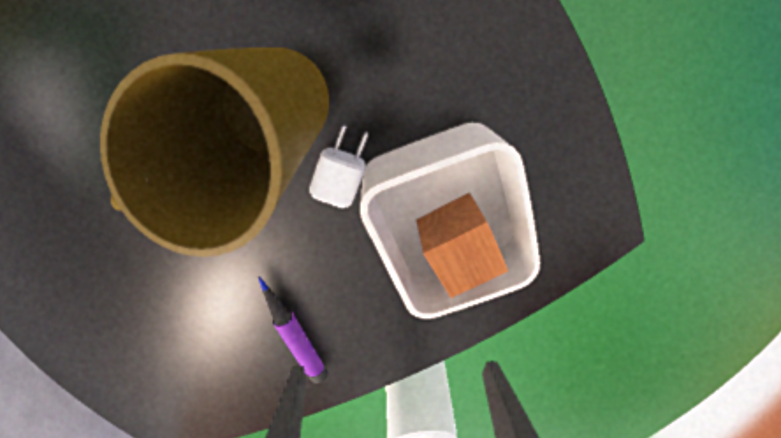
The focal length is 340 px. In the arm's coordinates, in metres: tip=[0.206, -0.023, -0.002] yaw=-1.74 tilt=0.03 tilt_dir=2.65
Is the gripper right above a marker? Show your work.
Marker: at (294, 336)
Going straight down, the gripper lands at: (389, 268)
Error right in the picture ≈ -0.073 m
Error up in the picture ≈ -0.091 m
Picture right, in the arm's axes = (cos(yaw), sin(yaw)) = (cos(-1.74), sin(-1.74)) = (-0.168, -0.986)
Picture up, in the arm's axes = (-sin(yaw), cos(yaw)) = (0.986, -0.168)
Move = error right × picture right + error up × picture up = -0.073 × (-0.168, -0.986) + (-0.091) × (0.986, -0.168) = (-0.077, 0.087) m
Target = tip + move = (0.206, -0.023) + (-0.077, 0.087) = (0.129, 0.064) m
Length of the move = √((-0.077)² + 0.087²) = 0.116 m
Lined up (within 0.02 m)? 0.116 ≥ 0.02, so no
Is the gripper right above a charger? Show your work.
Charger: at (338, 175)
Going straight down, the gripper lands at: (389, 268)
Error right in the picture ≈ -0.029 m
Error up in the picture ≈ 0.046 m
Picture right, in the arm's axes = (cos(yaw), sin(yaw)) = (cos(-1.74), sin(-1.74)) = (-0.168, -0.986)
Picture up, in the arm's axes = (-sin(yaw), cos(yaw)) = (0.986, -0.168)
Move = error right × picture right + error up × picture up = -0.029 × (-0.168, -0.986) + 0.046 × (0.986, -0.168) = (0.050, 0.021) m
Target = tip + move = (0.206, -0.023) + (0.050, 0.021) = (0.256, -0.002) m
Length of the move = √(0.050² + 0.021²) = 0.054 m
Lined up (within 0.02 m)? 0.054 ≥ 0.02, so no
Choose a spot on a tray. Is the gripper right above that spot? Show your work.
Tray: at (438, 194)
Going straight down, the gripper lands at: (389, 268)
Error right in the picture ≈ 0.031 m
Error up in the picture ≈ 0.027 m
Picture right, in the arm's axes = (cos(yaw), sin(yaw)) = (cos(-1.74), sin(-1.74)) = (-0.168, -0.986)
Picture up, in the arm's axes = (-sin(yaw), cos(yaw)) = (0.986, -0.168)
Move = error right × picture right + error up × picture up = 0.031 × (-0.168, -0.986) + 0.027 × (0.986, -0.168) = (0.021, -0.035) m
Target = tip + move = (0.206, -0.023) + (0.021, -0.035) = (0.227, -0.058) m
Length of the move = √(0.021² + (-0.035)²) = 0.041 m
Lined up (within 0.02 m)? 0.041 ≥ 0.02, so no
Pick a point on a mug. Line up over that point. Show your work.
Mug: at (210, 143)
Going straight down, the gripper lands at: (389, 268)
Error right in the picture ≈ -0.095 m
Error up in the picture ≈ 0.071 m
Picture right, in the arm's axes = (cos(yaw), sin(yaw)) = (cos(-1.74), sin(-1.74)) = (-0.168, -0.986)
Picture up, in the arm's axes = (-sin(yaw), cos(yaw)) = (0.986, -0.168)
Move = error right × picture right + error up × picture up = -0.095 × (-0.168, -0.986) + 0.071 × (0.986, -0.168) = (0.086, 0.082) m
Target = tip + move = (0.206, -0.023) + (0.086, 0.082) = (0.292, 0.059) m
Length of the move = √(0.086² + 0.082²) = 0.119 m
Lined up already (within 0.02 m)? 0.119 ≥ 0.02, so no
